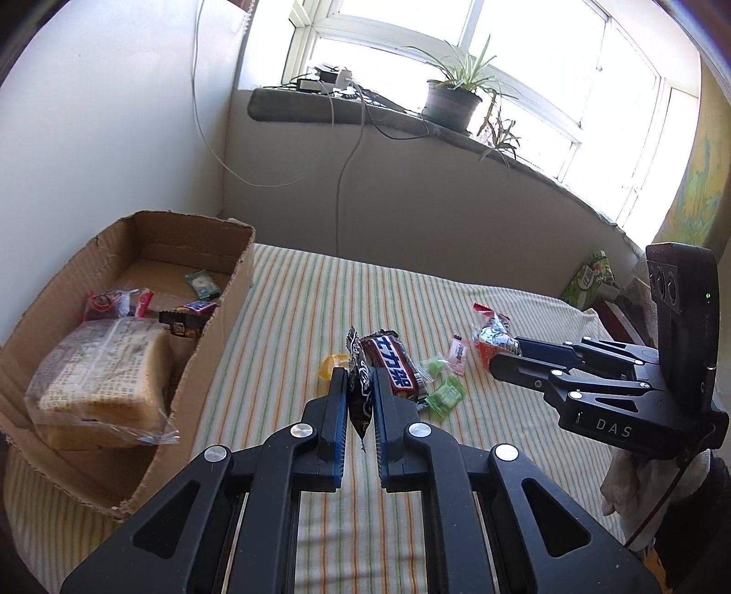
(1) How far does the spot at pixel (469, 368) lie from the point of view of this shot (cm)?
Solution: ~27 cm
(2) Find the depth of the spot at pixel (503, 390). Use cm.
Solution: ~26 cm
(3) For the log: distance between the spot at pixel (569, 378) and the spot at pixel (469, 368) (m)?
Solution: ~0.15 m
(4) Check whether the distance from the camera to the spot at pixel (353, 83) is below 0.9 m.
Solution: Yes
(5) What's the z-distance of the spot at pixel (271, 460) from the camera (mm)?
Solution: ~63 mm
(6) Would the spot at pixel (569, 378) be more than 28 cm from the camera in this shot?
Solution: No
